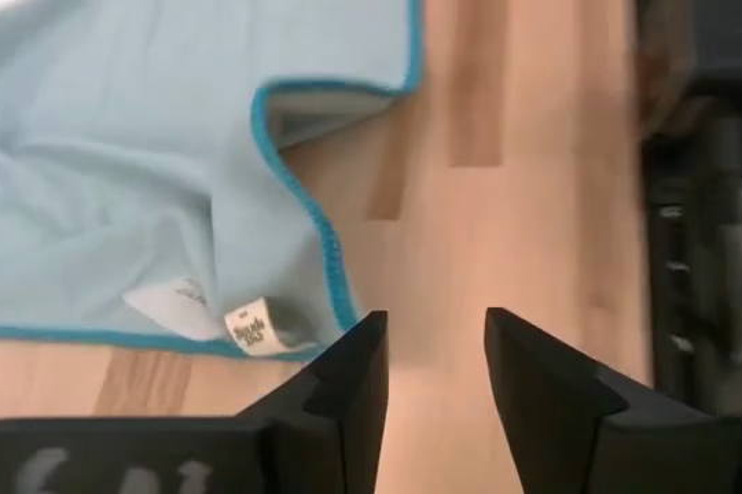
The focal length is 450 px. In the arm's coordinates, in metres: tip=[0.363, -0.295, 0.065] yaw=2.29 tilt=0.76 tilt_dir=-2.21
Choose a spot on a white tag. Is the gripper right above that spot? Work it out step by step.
White tag: at (171, 302)
Where the gripper would land: (454, 368)
Offset right in the image ≈ -0.132 m
Offset up in the image ≈ 0.034 m
Image right, in the arm's axes = (cos(yaw), sin(yaw)) = (cos(2.29), sin(2.29)) = (-0.659, 0.752)
Image up, in the arm's axes = (-sin(yaw), cos(yaw)) = (-0.752, -0.659)
Move = offset right × image right + offset up × image up = -0.132 × (-0.659, 0.752) + 0.034 × (-0.752, -0.659) = (0.061, -0.122) m
Target = tip + move = (0.363, -0.295) + (0.061, -0.122) = (0.424, -0.417) m
Length of the move = √(0.061² + (-0.122)²) = 0.136 m
Lined up (within 0.02 m)? 0.136 ≥ 0.02, so no
